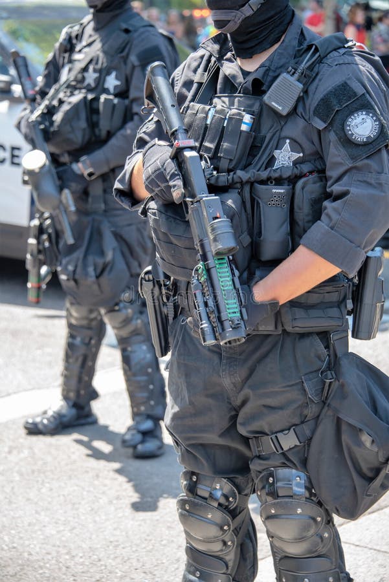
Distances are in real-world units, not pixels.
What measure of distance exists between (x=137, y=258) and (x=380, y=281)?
3596 mm

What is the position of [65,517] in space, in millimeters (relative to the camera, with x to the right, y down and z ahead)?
(-539, 942, 6749)

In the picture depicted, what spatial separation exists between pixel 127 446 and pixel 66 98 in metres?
1.72

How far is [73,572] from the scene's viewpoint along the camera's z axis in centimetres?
590

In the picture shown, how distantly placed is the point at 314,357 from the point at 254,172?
54 centimetres

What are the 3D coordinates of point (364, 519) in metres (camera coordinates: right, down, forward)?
(0.70, 0.94, 6.63)

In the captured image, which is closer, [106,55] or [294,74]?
[294,74]

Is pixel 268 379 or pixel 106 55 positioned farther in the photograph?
pixel 106 55

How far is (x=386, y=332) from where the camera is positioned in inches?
448

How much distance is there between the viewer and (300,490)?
431 centimetres

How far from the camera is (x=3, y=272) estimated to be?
47.0 ft

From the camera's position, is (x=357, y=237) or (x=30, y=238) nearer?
(x=357, y=237)

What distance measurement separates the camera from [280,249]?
14.3 feet

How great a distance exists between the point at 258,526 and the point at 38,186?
2075 mm

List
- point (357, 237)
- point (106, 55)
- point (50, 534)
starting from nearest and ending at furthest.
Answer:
point (357, 237)
point (50, 534)
point (106, 55)

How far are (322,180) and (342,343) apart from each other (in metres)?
0.48

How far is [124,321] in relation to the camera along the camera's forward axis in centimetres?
809

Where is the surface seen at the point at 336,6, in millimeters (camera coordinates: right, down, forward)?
(1961, -3927, 22327)

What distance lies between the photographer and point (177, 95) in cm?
485

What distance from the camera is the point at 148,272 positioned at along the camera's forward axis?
5.32 meters

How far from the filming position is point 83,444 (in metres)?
8.13

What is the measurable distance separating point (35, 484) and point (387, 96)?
11.5ft

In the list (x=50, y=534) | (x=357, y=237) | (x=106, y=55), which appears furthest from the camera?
(x=106, y=55)
